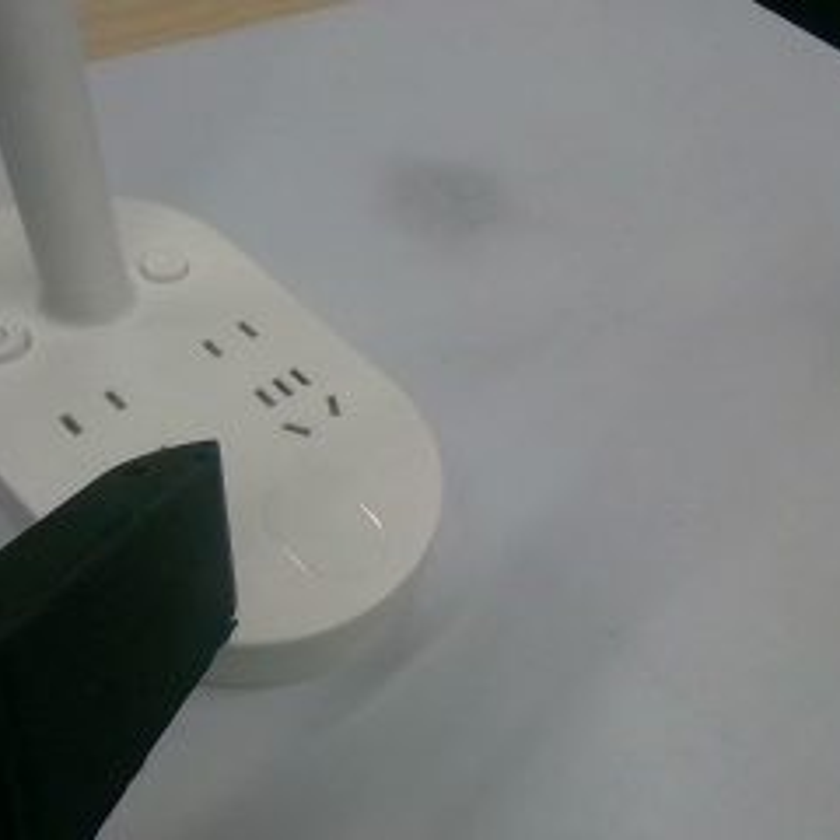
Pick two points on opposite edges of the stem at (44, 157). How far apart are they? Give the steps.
Physical size: about 2.2 cm
Opposite edges: (4, 166), (96, 148)
Size in the image = sqrt((96 - 4)^2 + (166 - 148)^2) = 94 px
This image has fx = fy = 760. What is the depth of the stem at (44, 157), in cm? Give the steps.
Depth = focal length * physical size / size in the image = 760 * 2.2 / 94 = 17.8 cm
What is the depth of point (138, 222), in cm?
24.8
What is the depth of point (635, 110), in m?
0.432
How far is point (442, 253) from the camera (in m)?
0.323
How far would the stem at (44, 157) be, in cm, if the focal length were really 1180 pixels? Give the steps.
Depth = focal length * physical size / size in the image = 1180 * 2.2 / 94 = 27.6 cm
